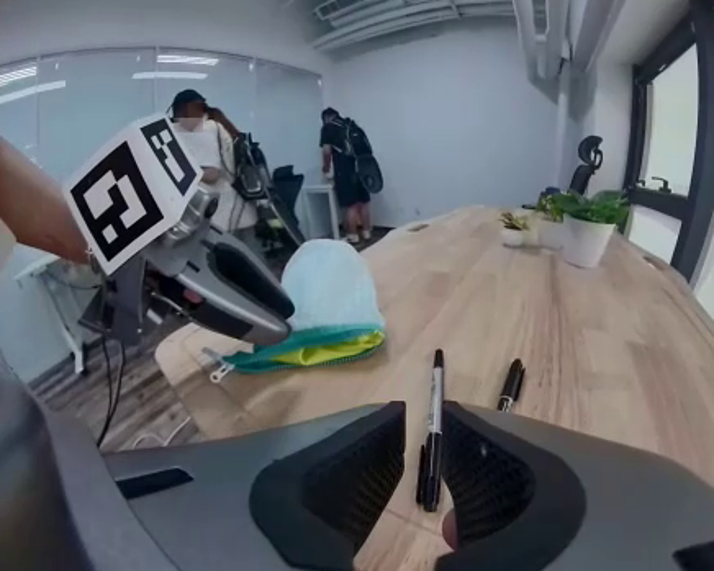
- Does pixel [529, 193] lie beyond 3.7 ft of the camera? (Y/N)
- Y.
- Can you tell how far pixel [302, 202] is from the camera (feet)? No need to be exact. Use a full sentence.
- Measured from the camera, pixel [302, 202] is 11 ft away.
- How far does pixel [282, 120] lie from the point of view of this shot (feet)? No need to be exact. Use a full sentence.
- The z-distance from the camera to pixel [282, 120] is 10 ft.
